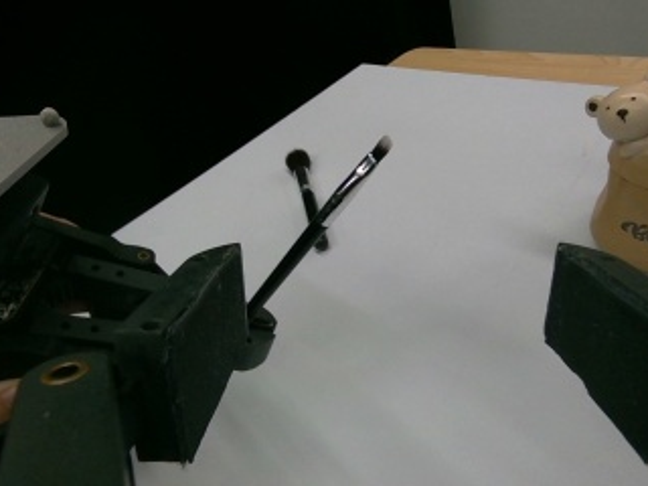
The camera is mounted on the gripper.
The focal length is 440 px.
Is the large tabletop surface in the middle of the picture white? Yes, the large surface in the middle is white.
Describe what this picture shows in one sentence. Two dark-handled brushes are over a white surface, with dark gripper jaws in the foreground and a tan container with a bear figure at the right.
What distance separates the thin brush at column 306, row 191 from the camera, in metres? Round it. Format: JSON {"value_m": 0.39}
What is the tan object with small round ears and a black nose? A bear figure
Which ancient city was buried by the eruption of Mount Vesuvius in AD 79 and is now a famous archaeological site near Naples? Pompeii was buried by the eruption of Mount Vesuvius in AD 79.
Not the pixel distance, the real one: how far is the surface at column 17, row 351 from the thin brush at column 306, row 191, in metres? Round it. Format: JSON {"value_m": 0.27}
